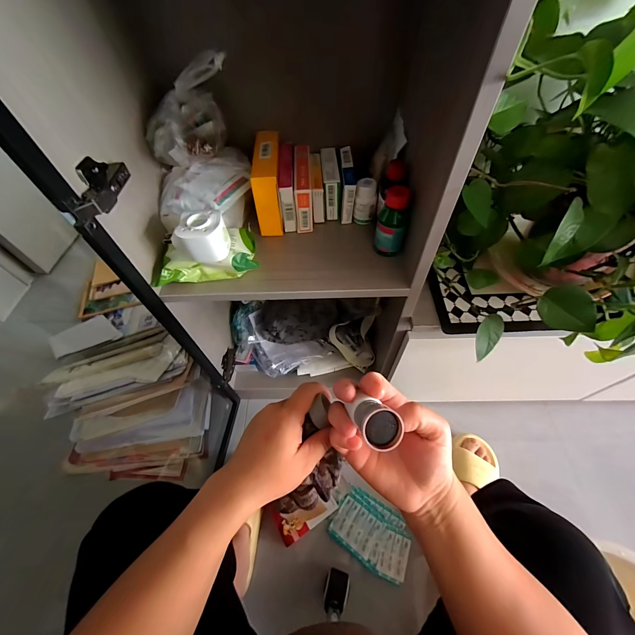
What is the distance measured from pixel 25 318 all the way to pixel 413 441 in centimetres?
138.4

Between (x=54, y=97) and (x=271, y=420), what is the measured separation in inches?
14.03

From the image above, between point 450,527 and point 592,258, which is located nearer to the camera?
point 450,527

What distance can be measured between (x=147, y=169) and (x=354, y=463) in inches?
17.89

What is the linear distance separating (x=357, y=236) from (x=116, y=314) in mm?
886

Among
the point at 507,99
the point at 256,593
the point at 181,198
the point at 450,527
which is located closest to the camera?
the point at 450,527

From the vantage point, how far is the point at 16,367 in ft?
3.341

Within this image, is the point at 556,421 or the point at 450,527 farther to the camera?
the point at 556,421

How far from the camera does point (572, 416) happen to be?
73.3 cm

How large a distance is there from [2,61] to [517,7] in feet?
1.210

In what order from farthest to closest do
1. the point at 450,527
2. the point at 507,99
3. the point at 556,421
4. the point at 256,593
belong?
1. the point at 556,421
2. the point at 256,593
3. the point at 507,99
4. the point at 450,527

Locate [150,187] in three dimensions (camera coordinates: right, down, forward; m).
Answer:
(-0.237, -0.185, 0.408)

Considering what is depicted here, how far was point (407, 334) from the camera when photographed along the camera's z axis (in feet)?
1.627

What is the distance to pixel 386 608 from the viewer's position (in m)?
0.597

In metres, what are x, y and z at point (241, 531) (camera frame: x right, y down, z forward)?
(-0.151, 0.426, 0.574)

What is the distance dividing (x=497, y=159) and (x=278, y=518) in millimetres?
740

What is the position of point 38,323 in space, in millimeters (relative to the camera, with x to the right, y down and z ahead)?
(-1038, 21, 1072)

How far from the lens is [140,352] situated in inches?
30.00

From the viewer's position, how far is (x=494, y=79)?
0.212m

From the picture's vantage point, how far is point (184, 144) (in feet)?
1.223

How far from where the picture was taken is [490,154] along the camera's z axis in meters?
0.378

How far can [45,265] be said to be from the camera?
1.084m
